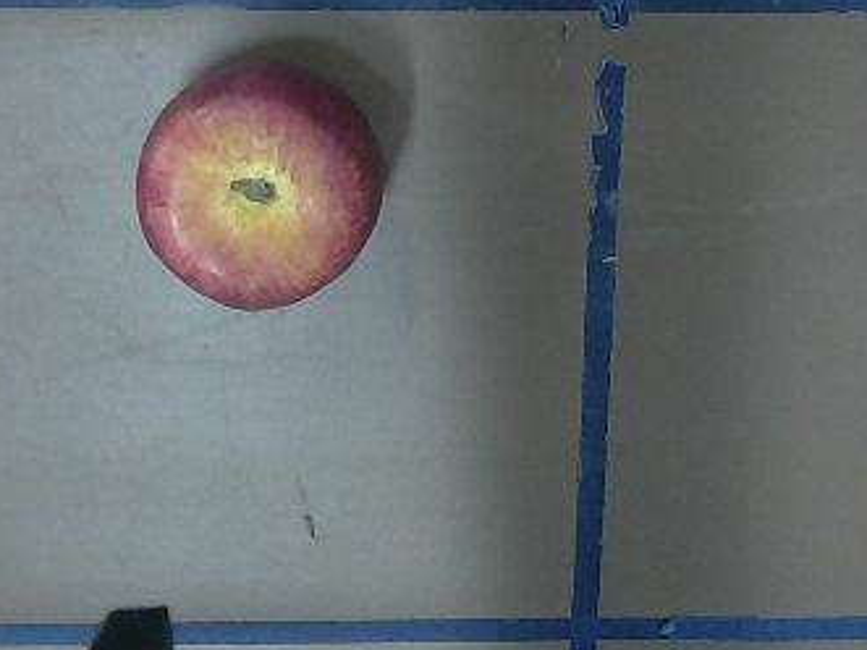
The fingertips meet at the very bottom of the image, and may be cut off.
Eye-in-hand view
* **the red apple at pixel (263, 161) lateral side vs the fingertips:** left
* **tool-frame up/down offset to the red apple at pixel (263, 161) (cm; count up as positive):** 4
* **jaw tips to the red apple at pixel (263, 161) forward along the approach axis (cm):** 20
